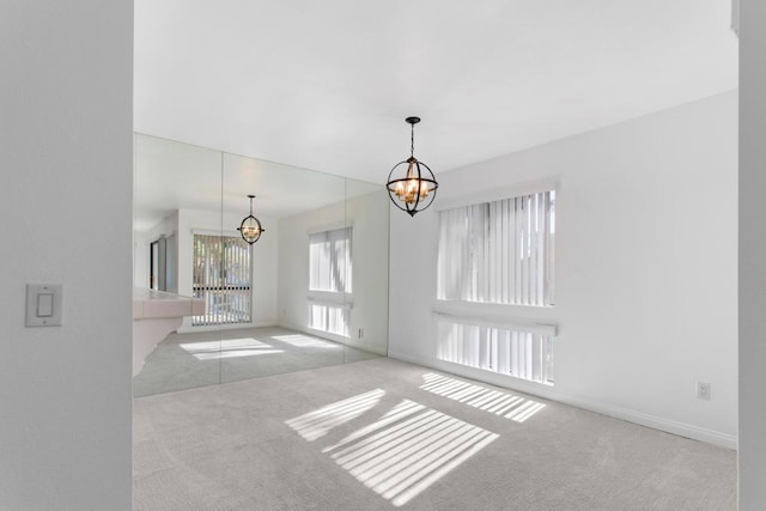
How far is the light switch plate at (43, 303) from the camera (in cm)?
99.9
